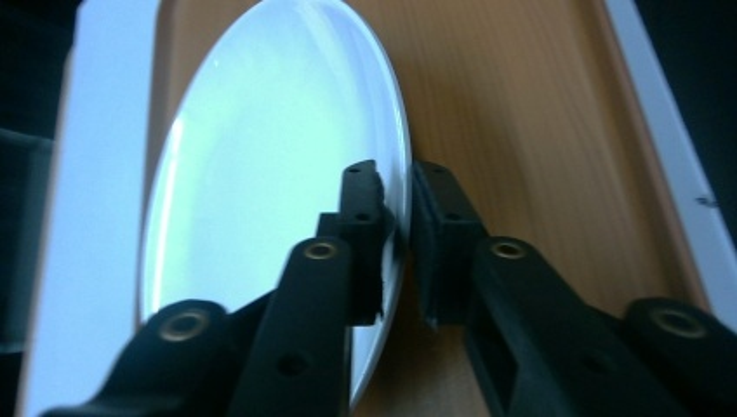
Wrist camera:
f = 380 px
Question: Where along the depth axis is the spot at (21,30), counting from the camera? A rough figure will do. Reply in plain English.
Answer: The distance between the camera and the spot at (21,30) comes out to 1300 mm.

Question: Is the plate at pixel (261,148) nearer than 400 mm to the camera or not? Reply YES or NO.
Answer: YES.

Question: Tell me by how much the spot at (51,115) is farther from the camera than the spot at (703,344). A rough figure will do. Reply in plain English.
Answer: Compared with the spot at (703,344), the spot at (51,115) is farther from the lens by 1351 mm.

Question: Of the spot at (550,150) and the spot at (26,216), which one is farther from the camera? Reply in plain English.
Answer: Between the spot at (26,216) and the spot at (550,150), the one lying at greater depth is the spot at (26,216).

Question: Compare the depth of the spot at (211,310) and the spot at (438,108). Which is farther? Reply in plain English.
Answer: Of the spot at (211,310) and the spot at (438,108), the more distant from the viewpoint is the spot at (438,108).

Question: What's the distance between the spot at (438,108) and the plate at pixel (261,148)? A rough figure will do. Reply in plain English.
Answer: The actual distance between the spot at (438,108) and the plate at pixel (261,148) is close to 100 mm.

